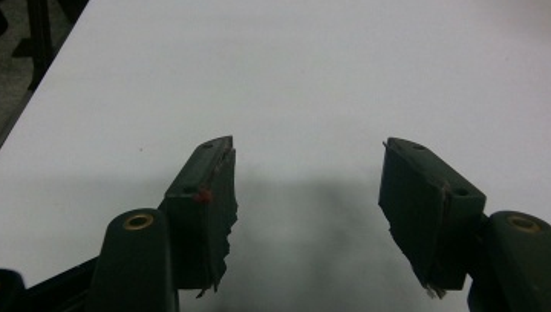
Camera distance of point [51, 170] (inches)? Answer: 5.4 in
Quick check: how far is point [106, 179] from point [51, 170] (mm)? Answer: 25 mm
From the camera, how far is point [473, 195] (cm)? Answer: 6.9 cm
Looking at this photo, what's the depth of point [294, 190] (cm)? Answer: 13.1 cm
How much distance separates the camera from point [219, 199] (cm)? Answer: 8.0 cm
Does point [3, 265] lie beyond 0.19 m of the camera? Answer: no
